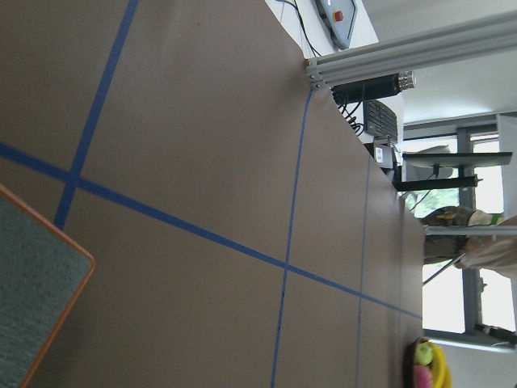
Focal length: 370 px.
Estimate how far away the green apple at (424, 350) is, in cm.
123.3
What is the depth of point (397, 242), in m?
1.24
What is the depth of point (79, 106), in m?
0.35
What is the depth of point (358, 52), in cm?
68.1
